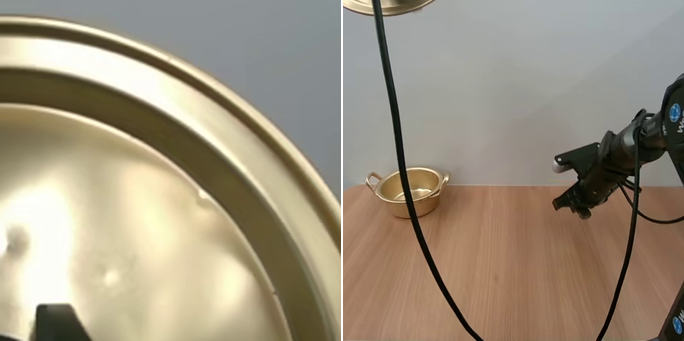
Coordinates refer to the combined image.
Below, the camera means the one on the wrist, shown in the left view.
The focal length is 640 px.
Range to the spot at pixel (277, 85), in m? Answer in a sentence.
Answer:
Measured from the camera, the spot at pixel (277, 85) is 0.456 m away.
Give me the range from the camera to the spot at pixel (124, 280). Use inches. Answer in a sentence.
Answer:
The camera is separated from the spot at pixel (124, 280) by 5.9 in.
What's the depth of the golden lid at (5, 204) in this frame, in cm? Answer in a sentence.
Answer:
From where the picture was taken, the golden lid at (5, 204) is about 15.0 cm away.
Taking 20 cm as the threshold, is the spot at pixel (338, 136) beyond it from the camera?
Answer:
yes
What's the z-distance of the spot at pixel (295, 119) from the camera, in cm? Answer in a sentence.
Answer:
From where the picture was taken, the spot at pixel (295, 119) is about 47.2 cm away.
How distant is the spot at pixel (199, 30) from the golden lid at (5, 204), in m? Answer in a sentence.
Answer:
The distance of the golden lid at (5, 204) from the spot at pixel (199, 30) is about 0.293 m.
